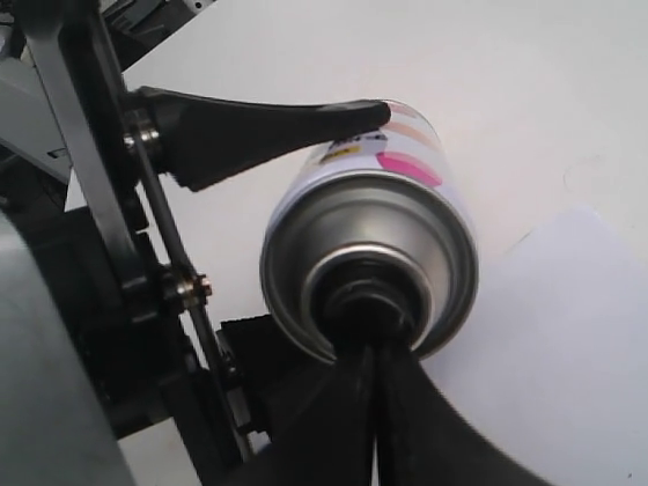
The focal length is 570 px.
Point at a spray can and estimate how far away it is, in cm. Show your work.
Pixel: (381, 221)
Endpoints: (262, 284), (462, 208)
Size in pixels = sqrt((462 - 262)^2 + (284 - 208)^2) = 214 px
Actual size ≈ 5.6 cm
Depth = focal length * actual size / size in pixels = 570 * 5.6 / 214 = 14.9 cm
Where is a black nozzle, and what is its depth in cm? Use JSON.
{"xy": [368, 303], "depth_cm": 13.0}
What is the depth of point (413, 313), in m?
0.14
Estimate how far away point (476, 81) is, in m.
0.39
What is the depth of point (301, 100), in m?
0.50
